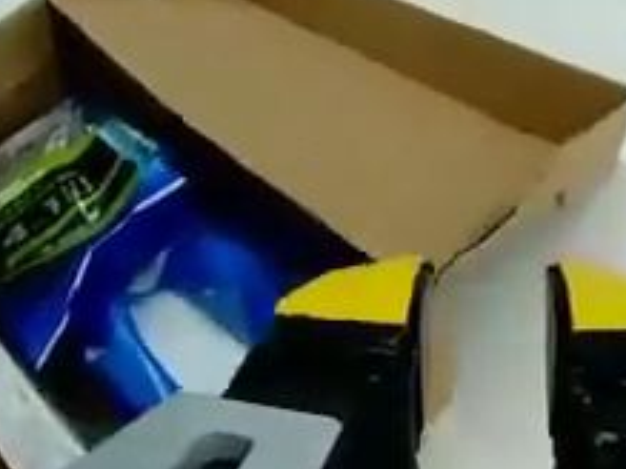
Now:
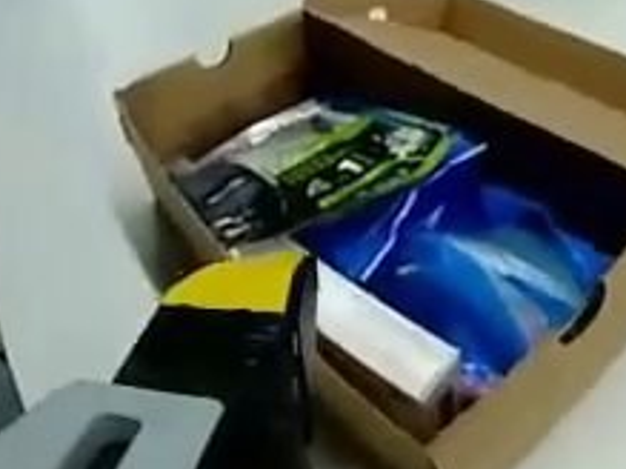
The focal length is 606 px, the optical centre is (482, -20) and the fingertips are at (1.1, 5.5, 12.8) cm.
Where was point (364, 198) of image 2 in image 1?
[47, 255]
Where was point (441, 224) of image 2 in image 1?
[162, 281]
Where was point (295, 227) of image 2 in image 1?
out of view
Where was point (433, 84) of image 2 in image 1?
[140, 91]
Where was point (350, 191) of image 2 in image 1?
[37, 244]
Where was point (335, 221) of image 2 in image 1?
[18, 287]
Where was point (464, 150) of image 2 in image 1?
[155, 188]
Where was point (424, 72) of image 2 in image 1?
[129, 77]
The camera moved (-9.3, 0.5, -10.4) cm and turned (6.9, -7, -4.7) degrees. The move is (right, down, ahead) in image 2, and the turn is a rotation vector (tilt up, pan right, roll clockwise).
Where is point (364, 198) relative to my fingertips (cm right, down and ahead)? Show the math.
Same point in image 1: (47, 255)
Lens distortion: too large to triangulate
Estimated depth ≈ 27.5 cm
Right of the camera ≈ -5.7 cm
Down from the camera ≈ 10.5 cm
From the fingertips = (right, down, depth) - fingertips = (-5.7, 10.5, 27.5) - (1.1, 5.5, 12.8) = (-6.8, 5.0, 14.7) cm
Between the fingers? no
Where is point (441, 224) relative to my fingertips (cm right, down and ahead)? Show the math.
Same point in image 1: (162, 281)
Lens distortion: too large to triangulate
Estimated depth ≈ 27.3 cm
Right of the camera ≈ -2.0 cm
Down from the camera ≈ 11.7 cm
From the fingertips = (right, down, depth) - fingertips = (-2.0, 11.7, 27.3) - (1.1, 5.5, 12.8) = (-3.1, 6.2, 14.5) cm
Between the fingers? no
